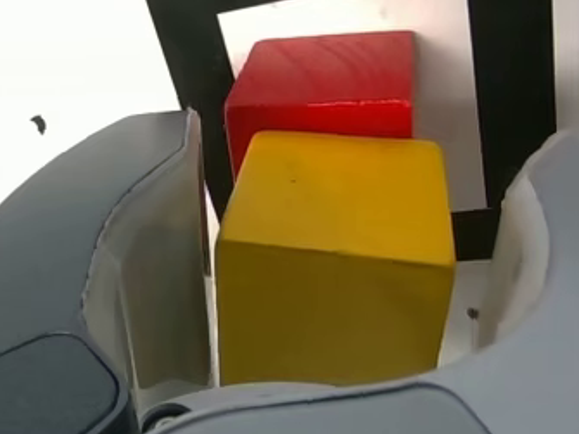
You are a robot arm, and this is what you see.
Q: Pixel x=282, y=159 and pixel x=372, y=59: which is further from the camera?
A: pixel x=372, y=59
Q: Tell me: pixel x=38, y=111 or pixel x=341, y=301, which is nearer the camera?
A: It looks like pixel x=341, y=301 is nearer.
Q: i need the depth for pixel x=45, y=135
A: Roughly 8.1 inches from the viewpoint.
Q: Tell me the distance from the viewpoint to pixel x=68, y=108.
A: Looks like 7.8 inches.
Q: Distance between pixel x=38, y=111 and pixel x=282, y=159 please
A: I get 3.9 inches.
Q: Given 6 inches, is pixel x=14, y=116 nearer the camera than that? True or false?
A: false
